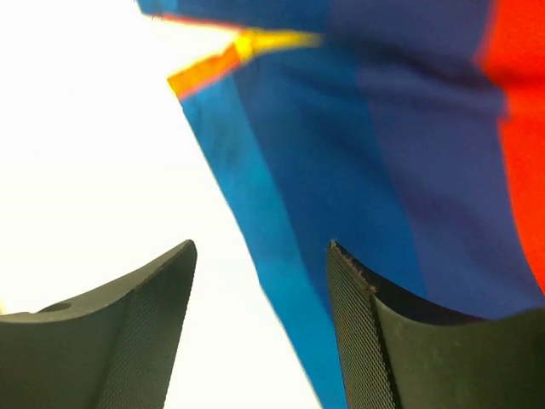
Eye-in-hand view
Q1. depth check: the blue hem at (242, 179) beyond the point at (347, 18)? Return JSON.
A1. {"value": true}

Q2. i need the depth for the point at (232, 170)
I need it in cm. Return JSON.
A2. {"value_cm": 22.3}

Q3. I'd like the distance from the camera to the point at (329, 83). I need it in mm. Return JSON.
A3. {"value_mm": 197}

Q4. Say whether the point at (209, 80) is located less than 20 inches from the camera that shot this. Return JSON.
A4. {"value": true}

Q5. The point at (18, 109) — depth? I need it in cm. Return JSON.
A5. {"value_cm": 22.0}

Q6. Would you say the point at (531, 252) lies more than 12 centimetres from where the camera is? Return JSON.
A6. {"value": true}

